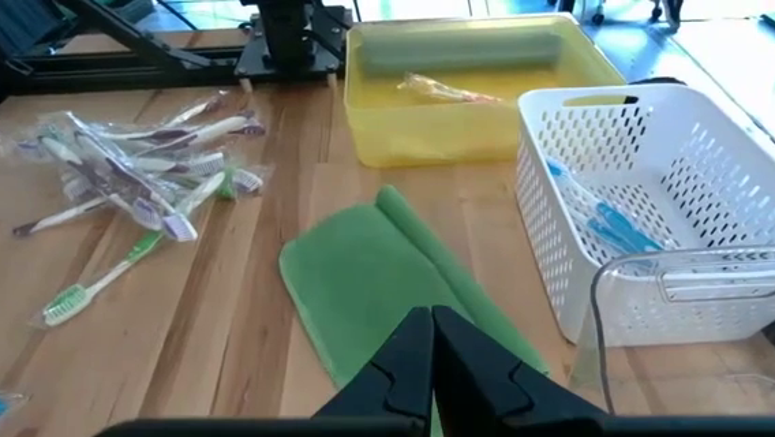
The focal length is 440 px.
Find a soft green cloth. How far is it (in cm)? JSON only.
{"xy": [369, 266], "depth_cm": 33.0}
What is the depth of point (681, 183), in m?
0.361
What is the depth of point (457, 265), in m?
0.317
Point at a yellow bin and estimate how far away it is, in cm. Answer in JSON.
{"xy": [497, 56], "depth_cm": 52.6}
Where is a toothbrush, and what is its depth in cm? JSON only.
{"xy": [75, 298], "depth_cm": 31.2}
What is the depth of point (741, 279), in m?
0.217
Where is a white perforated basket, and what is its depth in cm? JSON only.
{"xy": [654, 149], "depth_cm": 37.8}
